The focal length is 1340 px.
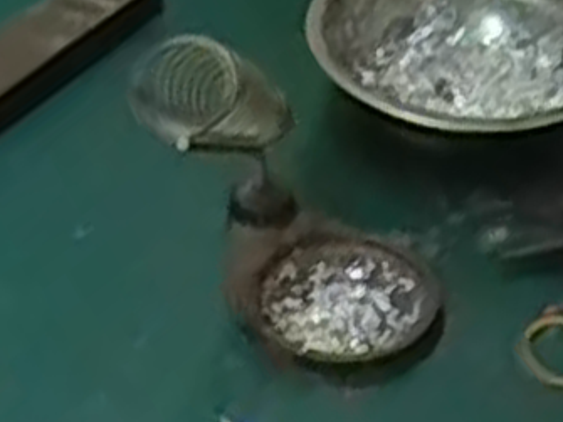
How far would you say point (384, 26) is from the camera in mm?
567

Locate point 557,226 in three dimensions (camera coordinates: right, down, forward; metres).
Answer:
(0.101, 0.005, 0.485)

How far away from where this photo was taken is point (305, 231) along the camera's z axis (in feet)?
1.562

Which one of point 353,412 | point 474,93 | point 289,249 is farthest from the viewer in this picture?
point 474,93

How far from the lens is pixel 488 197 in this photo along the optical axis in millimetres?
508

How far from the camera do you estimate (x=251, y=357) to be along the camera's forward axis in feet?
1.452

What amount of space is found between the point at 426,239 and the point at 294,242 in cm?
4.9

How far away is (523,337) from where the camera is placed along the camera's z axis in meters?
0.453

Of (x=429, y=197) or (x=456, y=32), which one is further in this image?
(x=456, y=32)

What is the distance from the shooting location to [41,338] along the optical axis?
454 mm

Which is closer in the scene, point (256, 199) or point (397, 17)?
point (256, 199)

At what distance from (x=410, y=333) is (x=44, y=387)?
120 mm

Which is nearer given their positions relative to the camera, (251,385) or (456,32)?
(251,385)

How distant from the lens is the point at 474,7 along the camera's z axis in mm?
572

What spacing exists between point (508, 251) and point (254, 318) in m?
0.099

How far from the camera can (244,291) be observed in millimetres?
457

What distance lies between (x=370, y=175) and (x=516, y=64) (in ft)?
0.286

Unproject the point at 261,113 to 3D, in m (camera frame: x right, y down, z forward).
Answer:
(-0.007, -0.032, 0.449)

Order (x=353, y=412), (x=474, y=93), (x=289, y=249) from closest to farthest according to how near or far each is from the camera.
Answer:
(x=353, y=412) → (x=289, y=249) → (x=474, y=93)

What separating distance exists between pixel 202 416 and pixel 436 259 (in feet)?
0.344

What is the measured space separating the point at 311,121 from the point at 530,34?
0.332 feet

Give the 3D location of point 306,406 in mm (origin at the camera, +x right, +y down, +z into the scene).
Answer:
(8, 62, 427)

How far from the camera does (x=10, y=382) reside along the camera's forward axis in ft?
1.434
